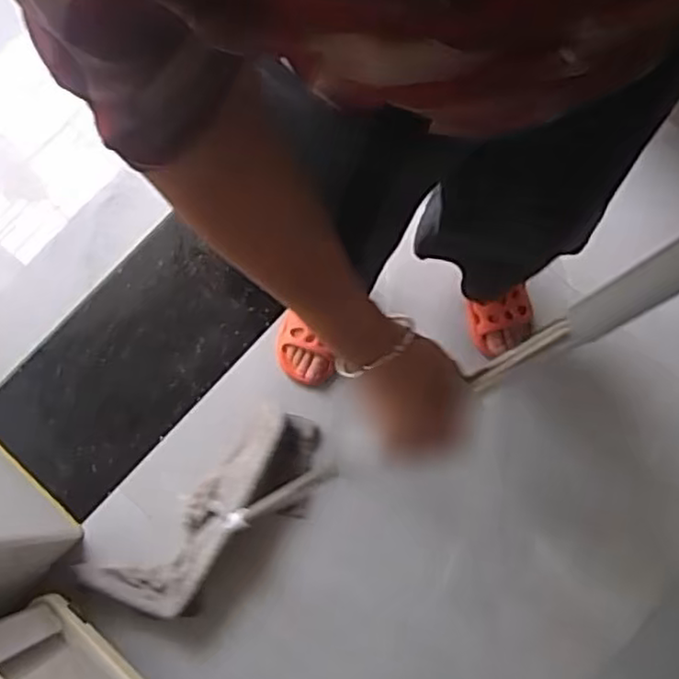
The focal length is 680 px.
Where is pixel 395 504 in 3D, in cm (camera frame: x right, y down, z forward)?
(9.2, 28.6, 114.7)

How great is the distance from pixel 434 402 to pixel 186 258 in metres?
0.824

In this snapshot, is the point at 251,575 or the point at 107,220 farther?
the point at 107,220

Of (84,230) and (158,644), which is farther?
(84,230)

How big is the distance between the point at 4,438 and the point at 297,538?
539mm

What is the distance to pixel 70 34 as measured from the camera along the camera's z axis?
0.278 m

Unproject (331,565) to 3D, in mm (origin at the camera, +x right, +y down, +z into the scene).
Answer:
(-17, 384, 1111)

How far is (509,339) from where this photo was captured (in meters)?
1.196

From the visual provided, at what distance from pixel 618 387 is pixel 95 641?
36.68 inches

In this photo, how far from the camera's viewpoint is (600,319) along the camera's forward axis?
37.1cm

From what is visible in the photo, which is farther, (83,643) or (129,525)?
(129,525)

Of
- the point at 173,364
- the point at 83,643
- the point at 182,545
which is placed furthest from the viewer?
the point at 173,364

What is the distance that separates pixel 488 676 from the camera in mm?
1095

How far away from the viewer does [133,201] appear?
1.233 m

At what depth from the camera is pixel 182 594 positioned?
39.94 inches

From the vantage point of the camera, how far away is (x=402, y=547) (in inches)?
44.60

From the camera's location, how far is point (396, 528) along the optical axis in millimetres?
1139

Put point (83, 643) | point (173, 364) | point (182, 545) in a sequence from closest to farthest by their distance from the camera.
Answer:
point (83, 643) < point (182, 545) < point (173, 364)

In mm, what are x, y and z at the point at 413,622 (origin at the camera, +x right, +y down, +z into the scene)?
(120, 476, 1103)

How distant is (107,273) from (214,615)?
0.630m

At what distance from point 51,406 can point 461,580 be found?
2.507 feet

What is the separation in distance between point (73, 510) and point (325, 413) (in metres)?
0.463

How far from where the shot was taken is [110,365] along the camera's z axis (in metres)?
1.158
